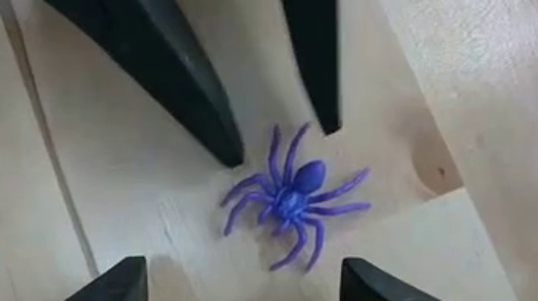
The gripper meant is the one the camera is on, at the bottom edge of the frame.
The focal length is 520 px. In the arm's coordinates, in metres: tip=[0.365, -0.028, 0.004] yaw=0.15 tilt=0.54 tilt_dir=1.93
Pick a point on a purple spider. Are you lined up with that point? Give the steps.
Purple spider: at (295, 203)
Going straight down, the gripper lands at: (253, 286)
Gap right in the picture ≈ 0.010 m
Gap up in the picture ≈ 0.019 m
Picture right, in the arm's axes = (cos(yaw), sin(yaw)) = (cos(0.15), sin(0.15)) = (0.989, 0.149)
Picture up, in the arm's axes = (-sin(yaw), cos(yaw)) = (-0.149, 0.989)
Move = gap right × picture right + gap up × picture up = 0.010 × (0.989, 0.149) + 0.019 × (-0.149, 0.989) = (0.007, 0.020) m
Target = tip + move = (0.365, -0.028) + (0.007, 0.020) = (0.372, -0.008) m
Distance to move = √(0.007² + 0.020²) = 0.021 m
Lined up (within 0.02 m)? 0.021 ≥ 0.02, so no
